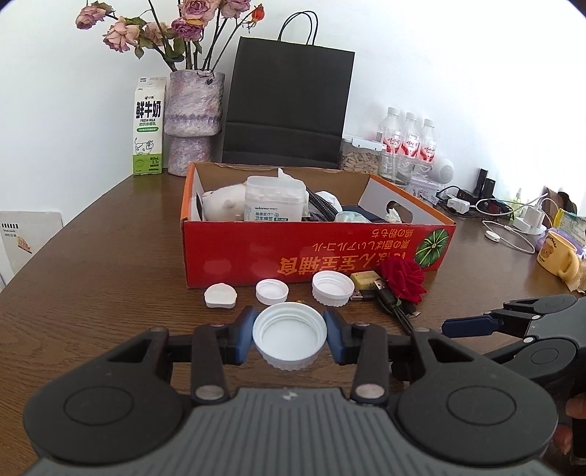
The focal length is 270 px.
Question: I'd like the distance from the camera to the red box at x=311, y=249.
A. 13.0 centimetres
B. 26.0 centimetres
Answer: B

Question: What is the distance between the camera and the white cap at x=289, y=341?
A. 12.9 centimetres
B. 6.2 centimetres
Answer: A

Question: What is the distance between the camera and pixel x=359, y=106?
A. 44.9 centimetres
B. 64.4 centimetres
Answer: B

